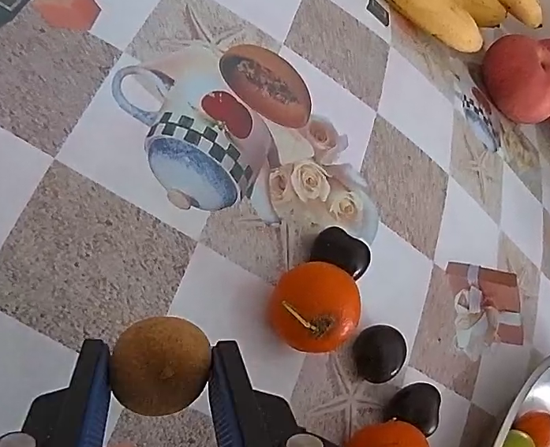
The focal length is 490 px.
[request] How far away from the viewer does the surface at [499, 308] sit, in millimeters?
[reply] About 306 millimeters from the camera.
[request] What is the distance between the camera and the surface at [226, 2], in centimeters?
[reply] It's roughly 24.1 centimeters from the lens.
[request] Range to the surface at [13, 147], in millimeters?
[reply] It's about 164 millimeters away.
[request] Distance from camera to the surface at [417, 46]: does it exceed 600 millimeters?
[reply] No.
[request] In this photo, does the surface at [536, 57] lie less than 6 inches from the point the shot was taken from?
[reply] No.
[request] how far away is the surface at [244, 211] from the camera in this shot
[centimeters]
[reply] About 21.3 centimeters.
